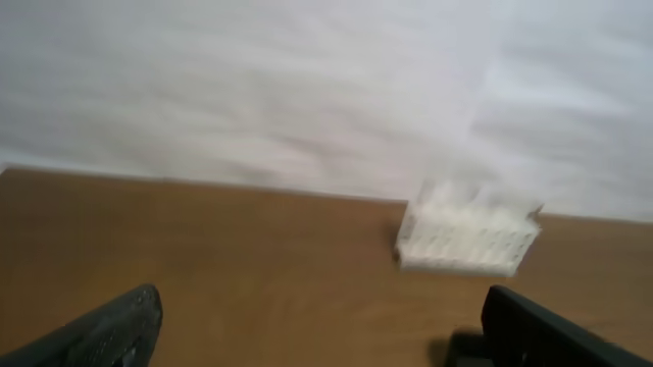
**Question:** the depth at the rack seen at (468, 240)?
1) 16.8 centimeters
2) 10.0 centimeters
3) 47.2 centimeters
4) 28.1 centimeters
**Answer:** 3

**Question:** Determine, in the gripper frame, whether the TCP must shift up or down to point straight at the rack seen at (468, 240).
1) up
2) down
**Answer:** 2

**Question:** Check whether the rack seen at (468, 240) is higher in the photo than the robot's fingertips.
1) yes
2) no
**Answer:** 1

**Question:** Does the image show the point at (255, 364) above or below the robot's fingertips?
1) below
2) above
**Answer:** 1

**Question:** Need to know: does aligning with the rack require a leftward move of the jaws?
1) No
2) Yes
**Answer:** 1

